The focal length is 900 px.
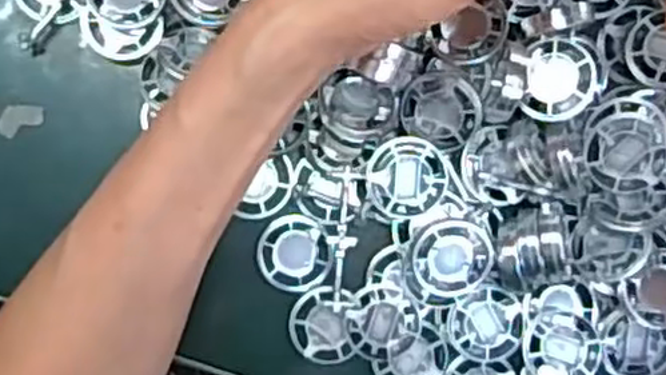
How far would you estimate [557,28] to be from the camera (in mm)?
450

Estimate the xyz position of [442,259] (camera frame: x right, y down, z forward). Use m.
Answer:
(0.053, 0.035, 0.437)

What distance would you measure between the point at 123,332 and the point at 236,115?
114 millimetres

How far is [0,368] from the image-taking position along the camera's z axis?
381mm

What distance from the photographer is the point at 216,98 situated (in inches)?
13.95

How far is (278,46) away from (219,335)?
0.188 metres

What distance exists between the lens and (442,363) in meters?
0.470

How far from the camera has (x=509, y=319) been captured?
462 millimetres

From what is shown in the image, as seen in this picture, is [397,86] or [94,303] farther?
[397,86]

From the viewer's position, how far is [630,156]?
1.463 ft

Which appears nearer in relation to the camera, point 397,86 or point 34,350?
point 34,350

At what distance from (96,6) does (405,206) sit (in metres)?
0.182

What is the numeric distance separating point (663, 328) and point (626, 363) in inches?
1.04

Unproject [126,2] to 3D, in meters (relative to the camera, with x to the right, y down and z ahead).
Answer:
(-0.102, -0.091, 0.445)

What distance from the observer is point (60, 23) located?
453mm

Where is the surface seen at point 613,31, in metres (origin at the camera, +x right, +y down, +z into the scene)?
(0.144, -0.079, 0.474)

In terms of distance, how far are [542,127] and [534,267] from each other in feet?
0.228

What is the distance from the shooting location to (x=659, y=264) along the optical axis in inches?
17.88

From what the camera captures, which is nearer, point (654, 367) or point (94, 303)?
point (94, 303)

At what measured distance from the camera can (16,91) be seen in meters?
0.458
